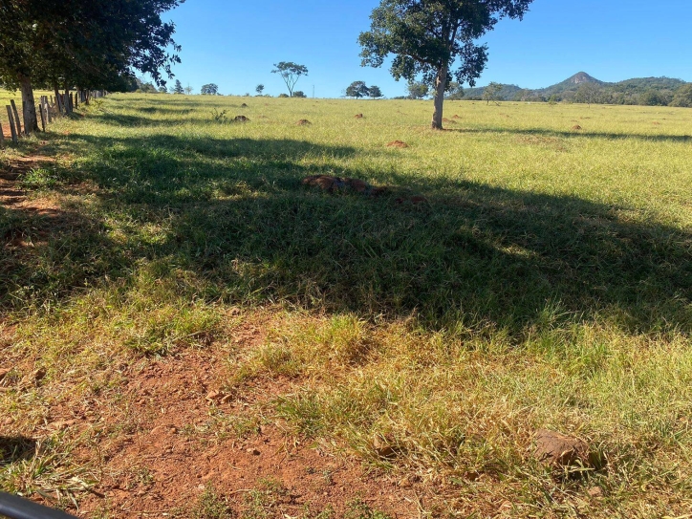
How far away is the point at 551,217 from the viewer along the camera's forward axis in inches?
239

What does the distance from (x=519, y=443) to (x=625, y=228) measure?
463 centimetres

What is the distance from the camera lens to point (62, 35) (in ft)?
22.0

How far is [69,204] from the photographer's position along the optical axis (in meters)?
5.83

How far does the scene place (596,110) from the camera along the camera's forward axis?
46.1m

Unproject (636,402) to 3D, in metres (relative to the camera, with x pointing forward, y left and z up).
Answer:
(2.78, -1.88, -0.93)

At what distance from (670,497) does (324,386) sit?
2.01 m

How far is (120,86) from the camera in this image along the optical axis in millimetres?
21516

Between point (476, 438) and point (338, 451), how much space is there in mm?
803

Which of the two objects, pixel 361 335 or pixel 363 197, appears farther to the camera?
pixel 363 197

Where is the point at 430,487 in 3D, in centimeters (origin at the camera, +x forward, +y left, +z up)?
(228, -45, -122)

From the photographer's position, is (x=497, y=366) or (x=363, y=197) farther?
(x=363, y=197)

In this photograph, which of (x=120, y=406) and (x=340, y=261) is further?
(x=340, y=261)

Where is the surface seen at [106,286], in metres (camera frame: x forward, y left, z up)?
(4.21, 2.36, -0.26)

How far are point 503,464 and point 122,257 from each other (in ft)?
13.7

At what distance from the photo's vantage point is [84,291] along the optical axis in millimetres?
4145

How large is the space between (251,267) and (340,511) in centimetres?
294

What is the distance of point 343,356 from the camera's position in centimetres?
339

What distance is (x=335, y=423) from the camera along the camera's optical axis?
2695mm

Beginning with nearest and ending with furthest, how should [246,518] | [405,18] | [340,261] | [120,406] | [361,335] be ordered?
[246,518] → [120,406] → [361,335] → [340,261] → [405,18]

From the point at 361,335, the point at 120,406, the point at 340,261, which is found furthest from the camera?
the point at 340,261

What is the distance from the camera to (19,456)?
2.38 metres

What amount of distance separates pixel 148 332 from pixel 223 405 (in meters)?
1.13
